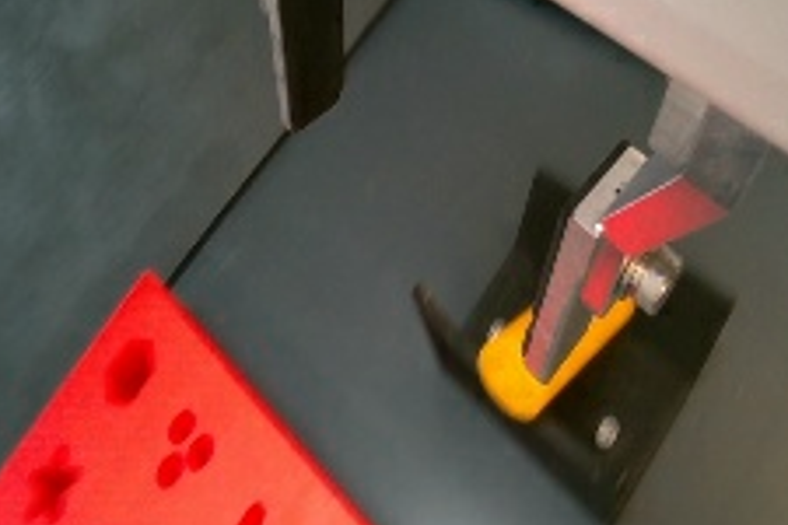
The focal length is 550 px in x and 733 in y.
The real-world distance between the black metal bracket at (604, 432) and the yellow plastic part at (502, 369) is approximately 0.080 meters.
